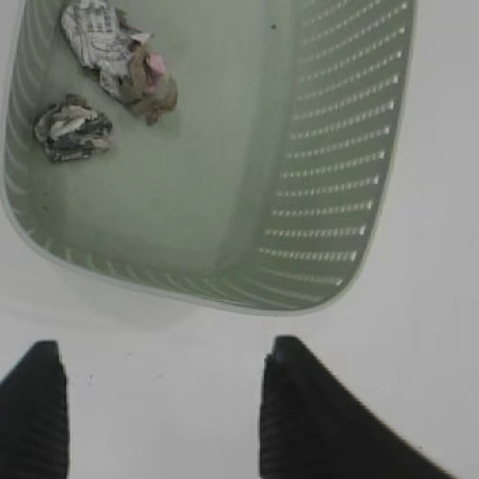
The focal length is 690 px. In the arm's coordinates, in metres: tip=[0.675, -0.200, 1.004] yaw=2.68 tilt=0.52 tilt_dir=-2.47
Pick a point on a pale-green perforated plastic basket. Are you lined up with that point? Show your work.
Pale-green perforated plastic basket: pixel (342, 141)
Where the gripper would land: (46, 284)
Gap right in the picture ≈ 0.132 m
Gap up in the picture ≈ 0.067 m
Picture right, in the arm's axes = (cos(yaw), sin(yaw)) = (cos(2.68), sin(2.68)) = (-0.895, 0.445)
Picture up, in the arm's axes = (-sin(yaw), cos(yaw)) = (-0.445, -0.895)
Move = gap right * picture right + gap up * picture up = 0.132 * (-0.895, 0.445) + 0.067 * (-0.445, -0.895) = (-0.148, -0.001) m
Goal = tip + move = (0.675, -0.200) + (-0.148, -0.001) = (0.527, -0.201) m
Distance to move = sqrt((-0.148)^2 + (-0.001)^2) = 0.148 m
Lined up (within 0.02 m)? 0.148 >= 0.02, so no
